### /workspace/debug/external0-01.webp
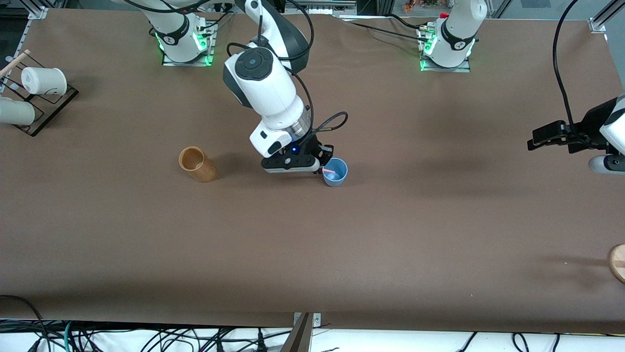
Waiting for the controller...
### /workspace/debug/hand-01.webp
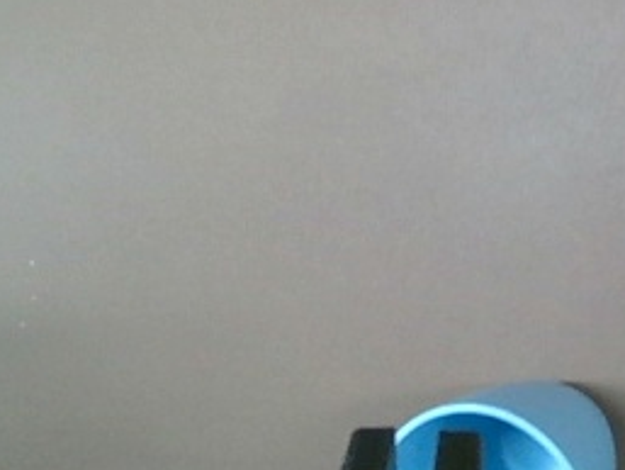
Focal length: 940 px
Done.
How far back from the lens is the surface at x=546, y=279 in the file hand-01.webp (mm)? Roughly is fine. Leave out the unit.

406

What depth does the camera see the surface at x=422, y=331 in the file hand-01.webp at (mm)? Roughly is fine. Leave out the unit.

436

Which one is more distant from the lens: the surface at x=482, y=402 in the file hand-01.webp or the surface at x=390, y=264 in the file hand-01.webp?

surface at x=390, y=264 in the file hand-01.webp

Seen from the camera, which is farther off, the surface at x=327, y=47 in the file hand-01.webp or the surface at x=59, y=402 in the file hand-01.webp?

surface at x=59, y=402 in the file hand-01.webp

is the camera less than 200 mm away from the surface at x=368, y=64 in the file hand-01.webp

no

